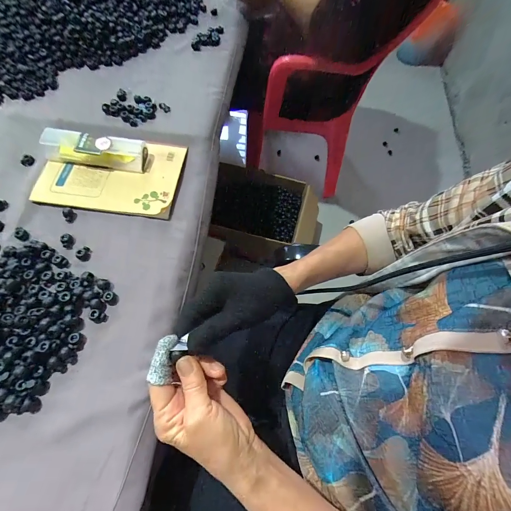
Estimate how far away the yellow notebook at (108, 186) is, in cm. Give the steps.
Edge pixels: (44, 167), (178, 183)
Physical span ≈ 21.2 cm
Apparent span = √((178 - 44)² + (183 - 167)²) = 135 px
Focal length ≈ 280 px
Depth = focal length · physical span / apparent span = 280 · 21.2 / 135 = 44.0 cm
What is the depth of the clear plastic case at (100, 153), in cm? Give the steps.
Edge pixels: (39, 142), (147, 158)
Physical span ≈ 16.9 cm
Apparent span = √((147 - 39)² + (158 - 142)²) = 109 px
Depth = focal length · physical span / apparent span = 280 · 16.9 / 109 = 43.4 cm
